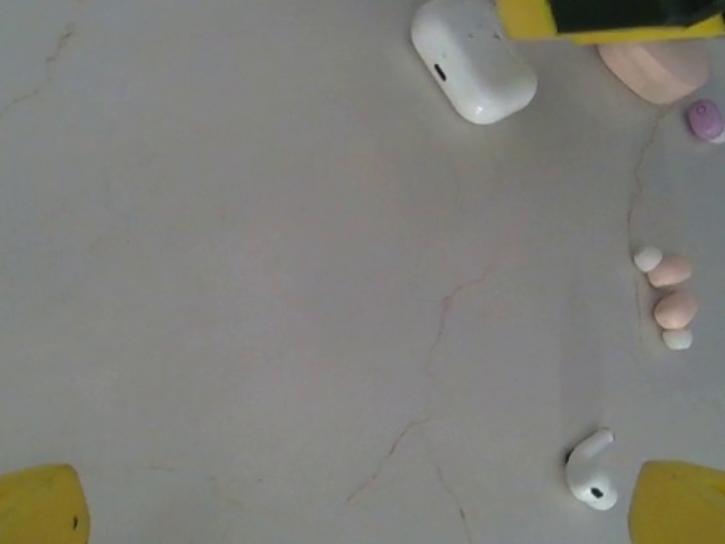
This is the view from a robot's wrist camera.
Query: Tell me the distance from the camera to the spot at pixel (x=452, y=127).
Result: 11.0 inches
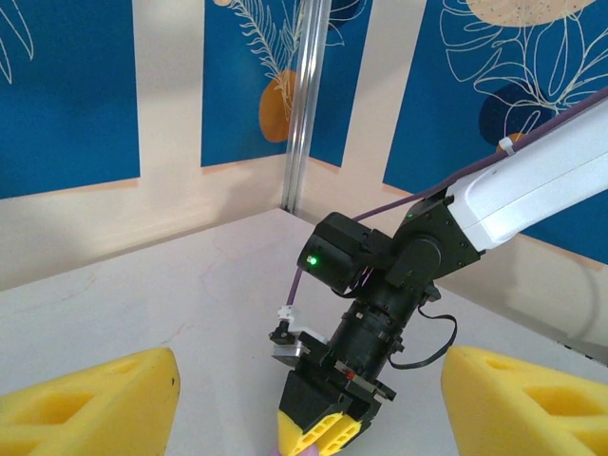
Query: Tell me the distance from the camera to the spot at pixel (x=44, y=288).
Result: 21.1 inches
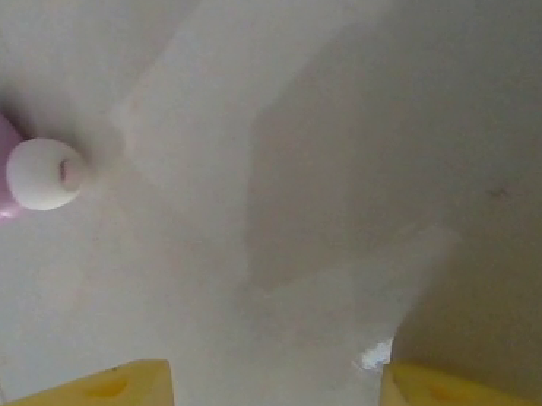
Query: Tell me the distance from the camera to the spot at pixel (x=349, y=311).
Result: 3.7 inches
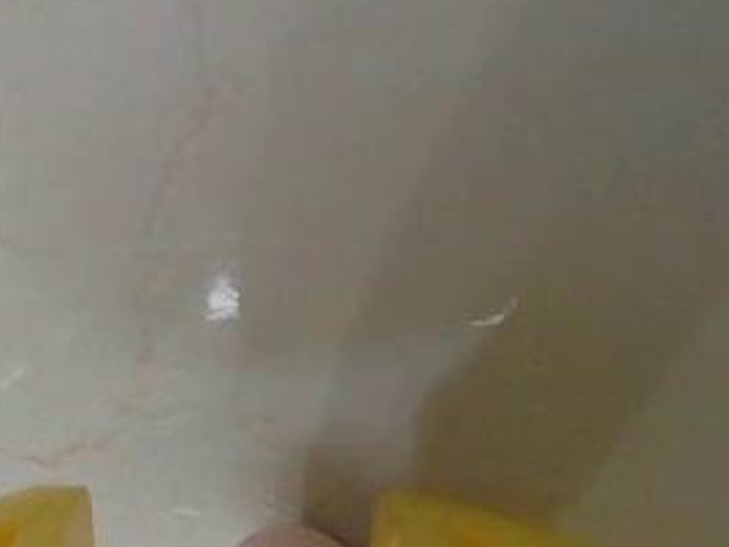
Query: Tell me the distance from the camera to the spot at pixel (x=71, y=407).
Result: 4.4 inches
